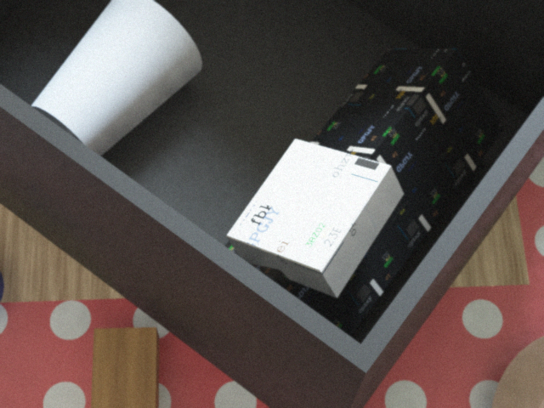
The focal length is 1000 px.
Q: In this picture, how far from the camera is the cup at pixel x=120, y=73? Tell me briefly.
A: Estimated at 670 mm.
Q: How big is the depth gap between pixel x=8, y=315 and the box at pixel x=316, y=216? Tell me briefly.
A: Something like 102 mm.
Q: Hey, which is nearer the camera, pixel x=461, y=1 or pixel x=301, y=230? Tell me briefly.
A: Pixel x=301, y=230, I think.
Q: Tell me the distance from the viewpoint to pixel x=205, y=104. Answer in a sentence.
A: It's 742 mm away.
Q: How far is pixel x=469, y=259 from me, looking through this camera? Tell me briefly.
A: Roughly 698 mm.
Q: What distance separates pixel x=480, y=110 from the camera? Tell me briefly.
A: About 671 mm.
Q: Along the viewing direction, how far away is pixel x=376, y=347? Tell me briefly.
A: 449 mm, roughly.
